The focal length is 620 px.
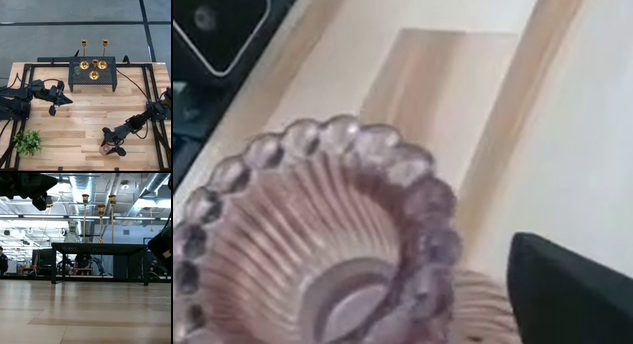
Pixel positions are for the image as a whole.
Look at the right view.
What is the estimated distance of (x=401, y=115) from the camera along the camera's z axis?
0.202 meters

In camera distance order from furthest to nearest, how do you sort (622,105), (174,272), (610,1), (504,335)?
(610,1) → (622,105) → (504,335) → (174,272)

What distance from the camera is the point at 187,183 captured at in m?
0.213

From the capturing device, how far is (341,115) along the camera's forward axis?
0.686ft

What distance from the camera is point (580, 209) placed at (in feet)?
0.548

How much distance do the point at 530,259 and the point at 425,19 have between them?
0.473 feet

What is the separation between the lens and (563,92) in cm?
18.9

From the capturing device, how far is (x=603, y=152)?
0.175 m

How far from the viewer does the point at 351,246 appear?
9.7cm

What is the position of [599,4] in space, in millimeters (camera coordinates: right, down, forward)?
(60, -52, 204)

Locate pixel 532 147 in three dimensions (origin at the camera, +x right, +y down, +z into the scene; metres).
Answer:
(0.035, -0.007, 0.182)

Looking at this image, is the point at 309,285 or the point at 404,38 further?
the point at 404,38

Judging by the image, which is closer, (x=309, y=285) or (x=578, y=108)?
(x=309, y=285)

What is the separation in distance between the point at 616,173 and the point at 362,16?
113 mm

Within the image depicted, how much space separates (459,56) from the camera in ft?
0.688

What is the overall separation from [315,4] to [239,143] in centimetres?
7.1
